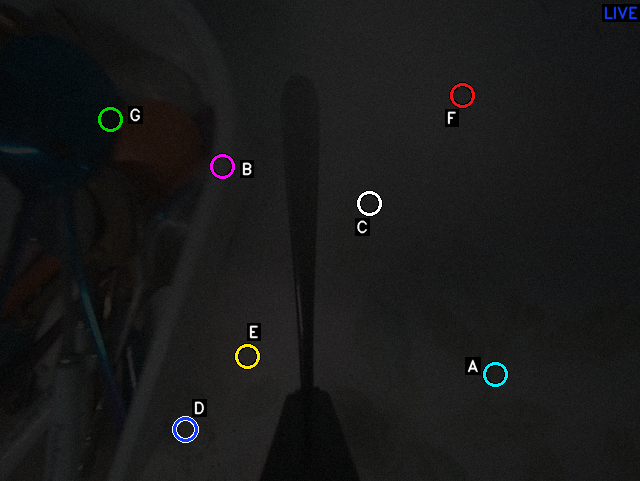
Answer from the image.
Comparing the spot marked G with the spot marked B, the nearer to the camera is the spot marked B.
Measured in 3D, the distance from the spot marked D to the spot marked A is 18.7 cm.
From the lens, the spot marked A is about 15.7 cm away.
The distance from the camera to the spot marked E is 15.6 cm.
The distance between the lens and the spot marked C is 15.1 cm.
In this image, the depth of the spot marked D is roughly 16.0 cm.
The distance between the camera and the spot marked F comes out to 14.8 cm.
